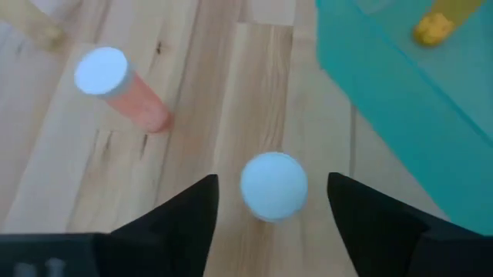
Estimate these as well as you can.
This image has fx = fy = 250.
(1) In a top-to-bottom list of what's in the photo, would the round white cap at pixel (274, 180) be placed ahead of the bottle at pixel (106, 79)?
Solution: No.
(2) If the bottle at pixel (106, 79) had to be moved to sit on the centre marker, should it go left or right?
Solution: Right.
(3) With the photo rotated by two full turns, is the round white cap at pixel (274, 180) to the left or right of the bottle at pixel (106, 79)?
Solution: Right.
